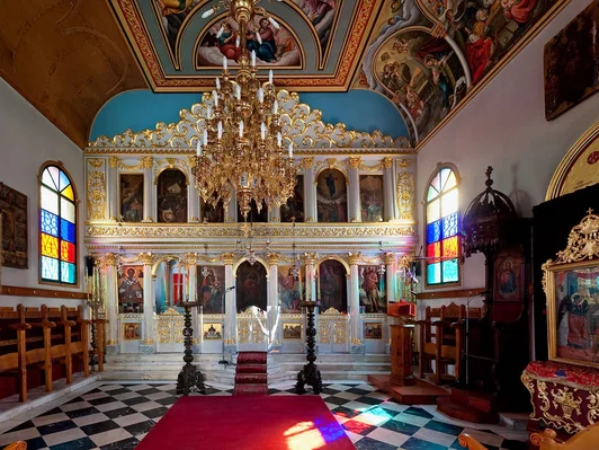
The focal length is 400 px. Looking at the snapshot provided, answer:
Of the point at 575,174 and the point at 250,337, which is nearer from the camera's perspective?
the point at 575,174

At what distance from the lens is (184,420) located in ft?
18.2

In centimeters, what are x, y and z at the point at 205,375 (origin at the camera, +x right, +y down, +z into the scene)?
(-219, 350, 933)

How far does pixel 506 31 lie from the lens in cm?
677

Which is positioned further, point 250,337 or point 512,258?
point 250,337

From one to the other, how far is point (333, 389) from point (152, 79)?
9095mm

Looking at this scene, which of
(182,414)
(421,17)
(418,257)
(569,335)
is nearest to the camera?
(569,335)

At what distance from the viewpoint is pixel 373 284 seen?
11.2 meters

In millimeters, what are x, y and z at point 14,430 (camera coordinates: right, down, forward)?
(-4289, 3082, 6069)

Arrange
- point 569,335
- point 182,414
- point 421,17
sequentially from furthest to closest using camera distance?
1. point 421,17
2. point 182,414
3. point 569,335

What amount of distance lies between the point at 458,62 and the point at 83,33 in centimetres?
817

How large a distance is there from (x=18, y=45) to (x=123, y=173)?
4146 mm

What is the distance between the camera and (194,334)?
35.7 ft

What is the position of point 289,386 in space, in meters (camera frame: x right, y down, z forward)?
(-0.20, 3.50, 8.65)

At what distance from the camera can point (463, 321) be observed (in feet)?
24.2

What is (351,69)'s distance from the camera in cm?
1042

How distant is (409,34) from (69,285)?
10259 millimetres

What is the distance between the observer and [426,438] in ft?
17.9

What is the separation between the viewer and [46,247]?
9.39 meters

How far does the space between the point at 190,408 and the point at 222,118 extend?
4.45 meters

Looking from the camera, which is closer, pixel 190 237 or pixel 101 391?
pixel 101 391

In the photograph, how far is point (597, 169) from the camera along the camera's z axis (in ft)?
15.9

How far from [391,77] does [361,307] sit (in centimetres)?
633
